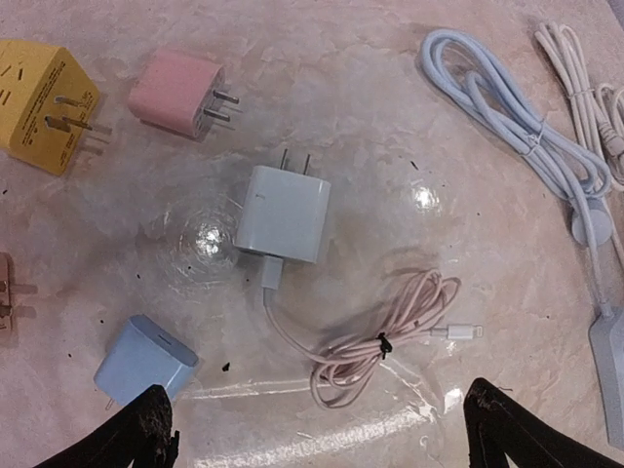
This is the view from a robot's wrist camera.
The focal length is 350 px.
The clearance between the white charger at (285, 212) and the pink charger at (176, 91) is 35 millimetres.
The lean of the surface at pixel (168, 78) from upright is 89°.
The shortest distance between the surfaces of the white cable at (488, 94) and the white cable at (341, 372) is 92 millimetres.
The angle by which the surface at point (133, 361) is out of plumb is 89°.
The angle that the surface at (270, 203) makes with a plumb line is 89°.
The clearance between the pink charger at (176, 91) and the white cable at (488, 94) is 124 millimetres.
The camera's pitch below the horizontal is 79°.
